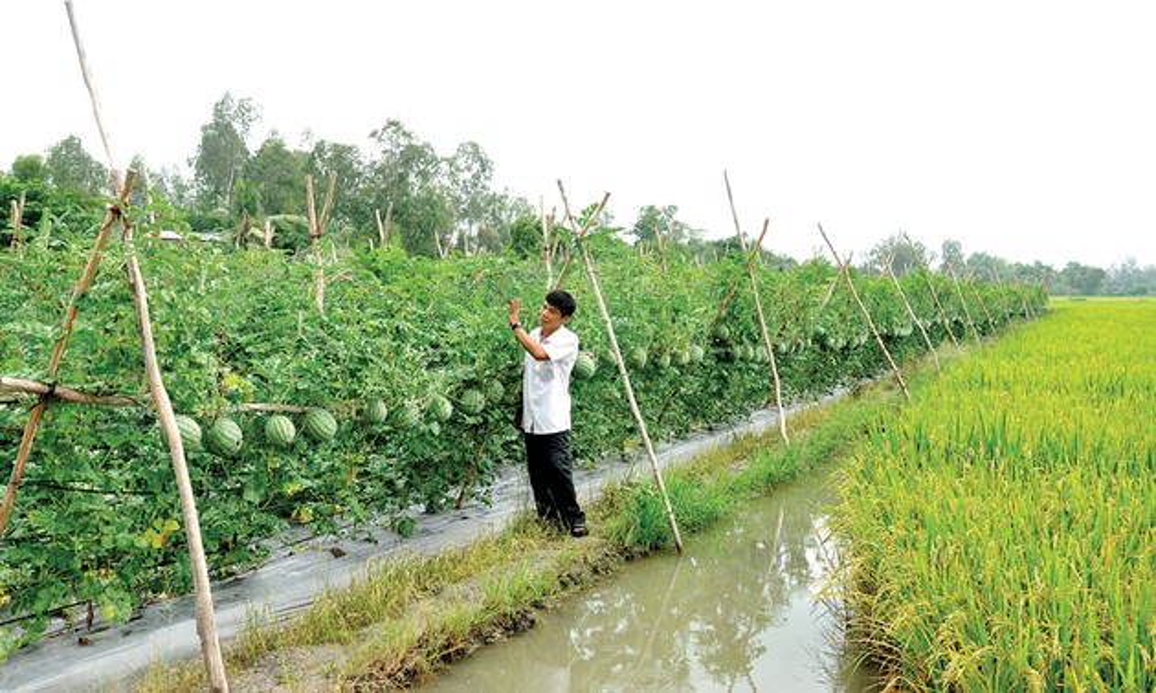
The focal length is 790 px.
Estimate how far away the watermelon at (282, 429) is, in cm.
376.8
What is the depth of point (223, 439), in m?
3.494
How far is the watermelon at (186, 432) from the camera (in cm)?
328.1
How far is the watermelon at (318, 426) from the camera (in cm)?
399.0
